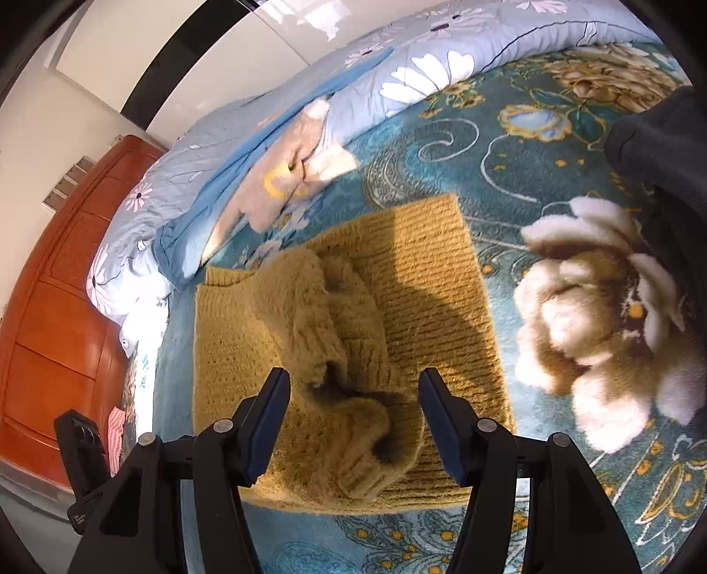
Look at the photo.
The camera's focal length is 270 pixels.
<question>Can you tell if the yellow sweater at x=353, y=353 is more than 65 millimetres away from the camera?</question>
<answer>Yes.</answer>
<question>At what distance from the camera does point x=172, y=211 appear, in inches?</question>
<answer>About 27.4 inches.</answer>
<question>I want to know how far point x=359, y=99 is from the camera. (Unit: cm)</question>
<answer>About 31.1 centimetres.</answer>
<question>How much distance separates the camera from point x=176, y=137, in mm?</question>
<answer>About 1286 millimetres.</answer>
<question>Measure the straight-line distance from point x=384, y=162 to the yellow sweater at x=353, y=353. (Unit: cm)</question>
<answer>About 23.7 centimetres.</answer>
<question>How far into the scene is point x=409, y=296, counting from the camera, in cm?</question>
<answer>About 16.3 centimetres.</answer>
